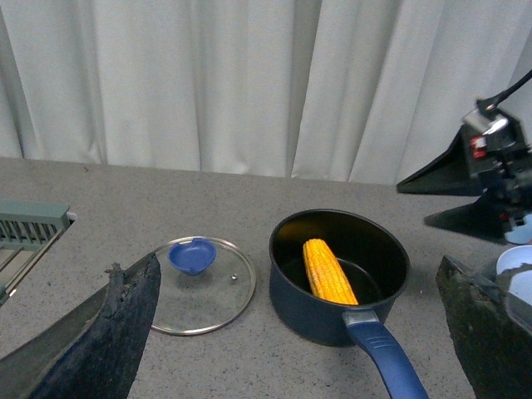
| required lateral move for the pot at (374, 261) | right |
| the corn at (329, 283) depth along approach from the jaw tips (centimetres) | 21.2 |
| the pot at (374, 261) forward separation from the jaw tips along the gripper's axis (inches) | 11.0 |
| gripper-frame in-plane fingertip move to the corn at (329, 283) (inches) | right: 2.6, down: 8.1 |
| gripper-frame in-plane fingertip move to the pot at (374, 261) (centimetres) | right: 14.1, down: 23.0 |
